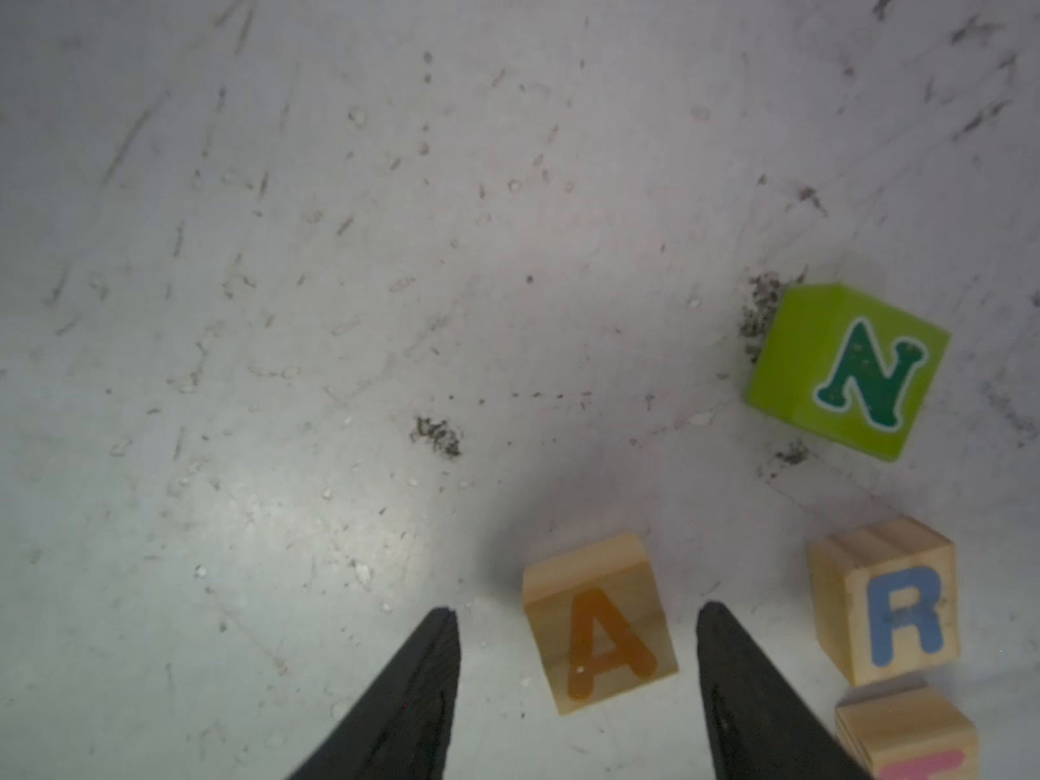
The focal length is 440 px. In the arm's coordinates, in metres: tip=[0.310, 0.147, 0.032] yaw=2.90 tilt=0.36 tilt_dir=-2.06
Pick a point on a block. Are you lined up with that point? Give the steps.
Block: pixel (587, 594)
Where the gripper would land: (574, 619)
Offset right in the picture ≈ 0.003 m
Offset up in the picture ≈ 0.005 m
Picture right, in the arm's axes = (cos(yaw), sin(yaw)) = (cos(2.90), sin(2.90)) = (-0.971, 0.239)
Picture up, in the arm's axes = (-sin(yaw), cos(yaw)) = (-0.239, -0.971)
Move = offset right × picture right + offset up × picture up = 0.003 × (-0.971, 0.239) + 0.005 × (-0.239, -0.971) = (-0.004, -0.004) m
Target = tip + move = (0.310, 0.147) + (-0.004, -0.004) = (0.306, 0.143) m
Distance to move = √((-0.004)² + (-0.004)²) = 0.006 m
Lined up (within 0.02 m)? 0.006 < 0.02, so yes
